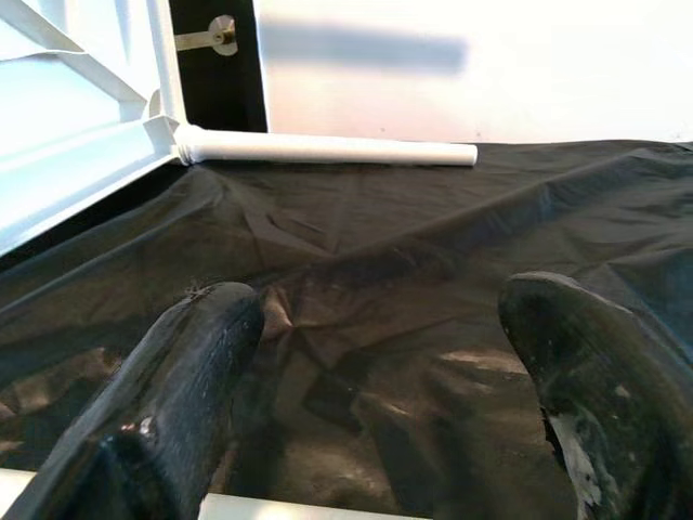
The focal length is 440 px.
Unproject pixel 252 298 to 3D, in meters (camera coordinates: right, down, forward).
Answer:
(-0.020, 0.009, 0.091)

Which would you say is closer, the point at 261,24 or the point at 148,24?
the point at 148,24

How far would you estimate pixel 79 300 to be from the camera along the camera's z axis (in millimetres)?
262

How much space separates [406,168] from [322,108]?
0.849ft

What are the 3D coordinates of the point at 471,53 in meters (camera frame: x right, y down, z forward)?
(0.187, -0.302, 0.660)

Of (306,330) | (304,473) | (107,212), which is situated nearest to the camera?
(304,473)

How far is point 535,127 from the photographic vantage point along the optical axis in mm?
698

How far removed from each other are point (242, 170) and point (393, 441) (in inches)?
16.82

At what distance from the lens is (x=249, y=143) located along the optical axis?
0.542m

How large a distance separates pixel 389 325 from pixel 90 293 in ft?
0.607

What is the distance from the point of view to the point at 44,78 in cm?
33.7

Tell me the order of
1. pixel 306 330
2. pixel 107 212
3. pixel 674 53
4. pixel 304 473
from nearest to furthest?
pixel 304 473 < pixel 306 330 < pixel 107 212 < pixel 674 53

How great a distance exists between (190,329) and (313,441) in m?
0.117

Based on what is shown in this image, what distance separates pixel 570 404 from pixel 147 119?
509 mm

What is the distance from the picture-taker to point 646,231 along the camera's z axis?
0.351 m

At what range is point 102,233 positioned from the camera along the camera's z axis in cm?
36.1

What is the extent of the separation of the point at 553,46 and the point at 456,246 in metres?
0.490

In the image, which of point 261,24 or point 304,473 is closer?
point 304,473

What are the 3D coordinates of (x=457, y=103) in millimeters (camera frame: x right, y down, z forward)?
(173, -237, 692)

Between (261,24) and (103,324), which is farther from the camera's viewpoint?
(261,24)

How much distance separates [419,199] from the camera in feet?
1.445

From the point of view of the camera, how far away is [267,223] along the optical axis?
1.237 feet

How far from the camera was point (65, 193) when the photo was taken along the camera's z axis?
35.8 cm
